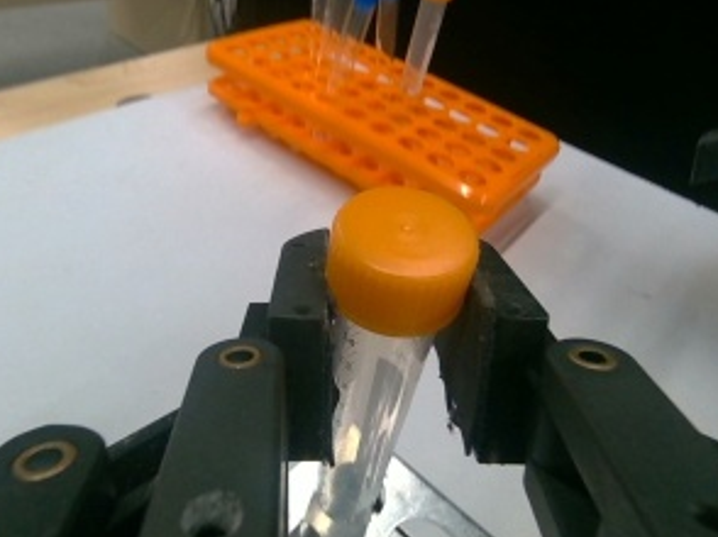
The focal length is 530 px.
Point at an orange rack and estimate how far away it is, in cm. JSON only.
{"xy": [435, 140], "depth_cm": 34.2}
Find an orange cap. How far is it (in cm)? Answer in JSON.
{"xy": [404, 237], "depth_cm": 8.7}
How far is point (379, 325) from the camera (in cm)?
8.7
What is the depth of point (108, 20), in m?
1.955
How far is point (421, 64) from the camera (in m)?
0.363
